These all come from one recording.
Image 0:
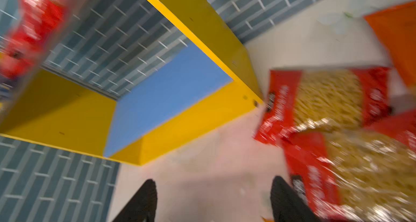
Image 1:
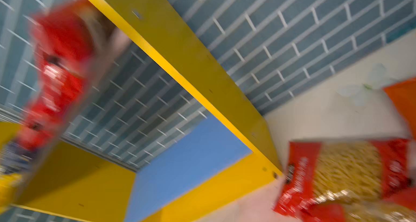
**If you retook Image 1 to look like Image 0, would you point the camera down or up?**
down

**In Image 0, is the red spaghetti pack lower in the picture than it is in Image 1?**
no

